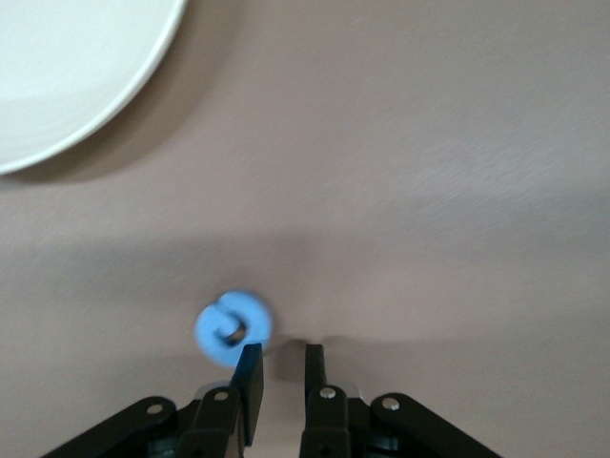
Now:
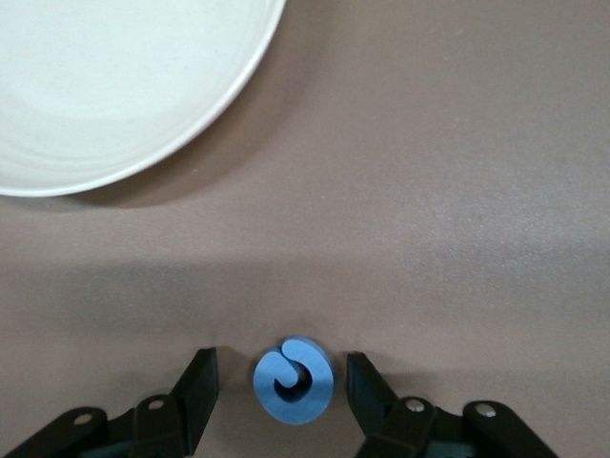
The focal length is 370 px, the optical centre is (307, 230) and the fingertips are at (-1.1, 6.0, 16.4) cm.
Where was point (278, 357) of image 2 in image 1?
[215, 309]
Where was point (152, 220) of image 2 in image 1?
[90, 195]
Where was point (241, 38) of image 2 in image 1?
[158, 8]
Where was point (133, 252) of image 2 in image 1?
[77, 226]
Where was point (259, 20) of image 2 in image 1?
out of view
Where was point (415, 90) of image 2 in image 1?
[328, 54]
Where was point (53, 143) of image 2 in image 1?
out of view
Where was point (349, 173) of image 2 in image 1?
[274, 137]
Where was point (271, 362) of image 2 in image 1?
[210, 315]
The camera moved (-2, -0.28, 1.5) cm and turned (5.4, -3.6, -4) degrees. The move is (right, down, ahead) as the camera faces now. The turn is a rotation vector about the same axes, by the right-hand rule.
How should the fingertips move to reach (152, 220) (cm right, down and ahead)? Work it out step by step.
In image 1: (90, 195)
Lens distortion: small
With the camera's turn undone = (90, 195) rotated by (-5.4, 3.6, 4) degrees = (123, 217)
Parallax in x = 123 − 152 = -29 px
Pixels from centre = 123 − 307 = -184 px
Depth = (focal length × move right − pixels from centre × move ahead) / parallax = (370 × (-2) − (-184) × 1.5) / (-29) = (-740 − (-276)) / (-29) = -464 / (-29) = 16.0 cm
Right of the camera = (x − centre x) × depth / focal length = (152 − 307) × 16.0 / 370 = -6.7 cm
Down from the camera = (y − centre y) × depth / focal length = (220 − 230) × 16.0 / 370 = -0.4 cm
From the fingertips = (right, down, depth) − fingertips = (-6.7, -0.4, 16.0) − (-1.1, 6.0, 16.4) = (-5.6, -6.4, -0.4) cm
If I closed now, would that point be between the fingertips? no
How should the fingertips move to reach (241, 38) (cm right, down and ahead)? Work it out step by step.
In image 1: (158, 8)
Lens distortion: small
With the camera's turn undone = (158, 8) rotated by (-5.4, 3.6, 4) degrees = (204, 49)
Parallax in x = 204 − 241 = -37 px
Pixels from centre = 204 − 307 = -103 px
Depth = (focal length × move right − pixels from centre × move ahead) / parallax = (370 × (-2) − (-103) × 1.5) / (-37) = (-740 − (-154.5)) / (-37) = -585.5 / (-37) = 15.8 cm
Right of the camera = (x − centre x) × depth / focal length = (241 − 307) × 15.8 / 370 = -2.8 cm
Down from the camera = (y − centre y) × depth / focal length = (38 − 230) × 15.8 / 370 = -8.2 cm
From the fingertips = (right, down, depth) − fingertips = (-2.8, -8.2, 15.8) − (-1.1, 6.0, 16.4) = (-1.7, -14.2, -0.6) cm
If I closed now, would that point be between the fingertips? no
